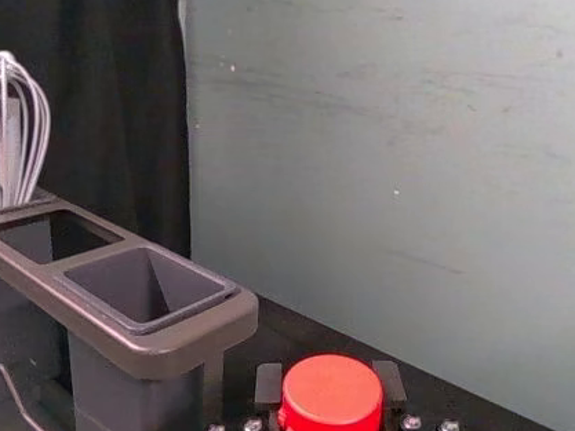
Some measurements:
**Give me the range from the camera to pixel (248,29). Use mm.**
868 mm, roughly.

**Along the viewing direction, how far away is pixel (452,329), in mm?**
Roughly 788 mm.

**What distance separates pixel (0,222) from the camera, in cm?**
About 28.6 cm.

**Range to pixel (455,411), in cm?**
41.8 cm or so.

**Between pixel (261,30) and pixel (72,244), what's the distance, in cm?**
Around 63.6 cm.

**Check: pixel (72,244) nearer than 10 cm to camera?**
no

